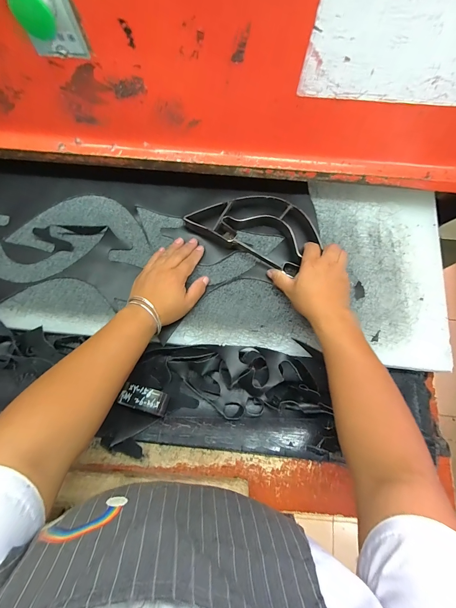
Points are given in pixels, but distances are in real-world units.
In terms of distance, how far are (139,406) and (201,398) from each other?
9.5 centimetres

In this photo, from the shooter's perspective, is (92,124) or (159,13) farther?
(92,124)

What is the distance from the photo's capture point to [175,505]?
23.8cm

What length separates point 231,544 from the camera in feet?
0.70

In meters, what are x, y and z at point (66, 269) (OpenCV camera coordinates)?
(-0.267, -0.057, 0.467)

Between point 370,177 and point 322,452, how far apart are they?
0.43m

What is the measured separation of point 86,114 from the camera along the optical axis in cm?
40.5

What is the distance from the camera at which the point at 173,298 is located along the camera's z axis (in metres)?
0.41

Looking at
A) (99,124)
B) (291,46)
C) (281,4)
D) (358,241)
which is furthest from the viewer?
(358,241)

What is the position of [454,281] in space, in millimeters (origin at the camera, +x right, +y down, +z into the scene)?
(1231, -122, 1534)

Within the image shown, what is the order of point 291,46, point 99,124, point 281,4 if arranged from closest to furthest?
point 281,4, point 291,46, point 99,124

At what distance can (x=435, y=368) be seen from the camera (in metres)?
0.44

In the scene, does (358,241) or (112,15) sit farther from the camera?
(358,241)

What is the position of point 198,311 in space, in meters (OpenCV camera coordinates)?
(-0.047, 0.013, 0.454)

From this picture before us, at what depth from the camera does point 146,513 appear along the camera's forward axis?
0.715 feet

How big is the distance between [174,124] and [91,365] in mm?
346

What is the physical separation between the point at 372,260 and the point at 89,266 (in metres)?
0.48

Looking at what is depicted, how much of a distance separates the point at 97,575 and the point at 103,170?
1.796 ft

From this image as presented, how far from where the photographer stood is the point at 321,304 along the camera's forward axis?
0.38 meters

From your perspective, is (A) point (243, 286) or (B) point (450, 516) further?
(A) point (243, 286)

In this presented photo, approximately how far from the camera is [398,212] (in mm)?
506

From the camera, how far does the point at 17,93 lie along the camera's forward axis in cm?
38.3

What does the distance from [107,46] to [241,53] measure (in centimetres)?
15.0
